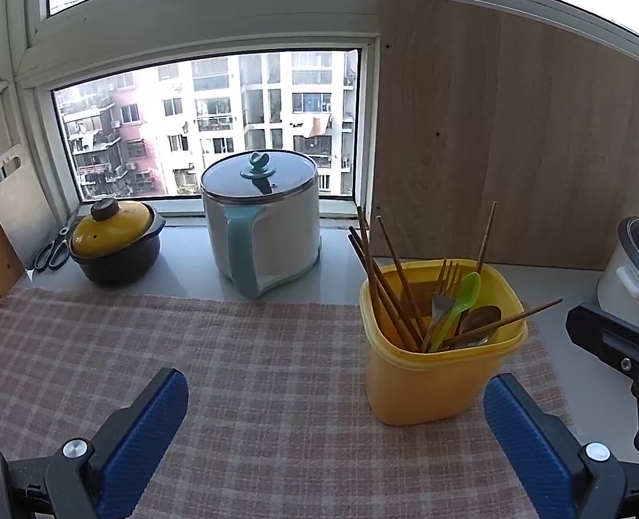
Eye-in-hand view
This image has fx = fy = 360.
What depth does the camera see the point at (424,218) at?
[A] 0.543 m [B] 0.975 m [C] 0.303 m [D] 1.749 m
[A] 0.543 m
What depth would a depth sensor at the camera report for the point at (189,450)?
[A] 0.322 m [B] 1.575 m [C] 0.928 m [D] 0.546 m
[A] 0.322 m
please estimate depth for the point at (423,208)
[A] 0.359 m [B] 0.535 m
[B] 0.535 m
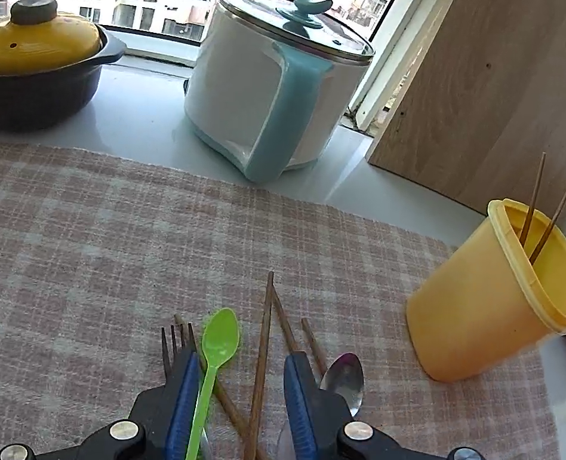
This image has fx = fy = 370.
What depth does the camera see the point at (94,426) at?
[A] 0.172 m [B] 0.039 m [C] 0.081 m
[A] 0.172 m
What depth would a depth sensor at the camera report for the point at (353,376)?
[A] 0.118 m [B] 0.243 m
[B] 0.243 m
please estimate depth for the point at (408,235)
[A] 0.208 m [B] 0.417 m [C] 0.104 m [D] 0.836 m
[B] 0.417 m
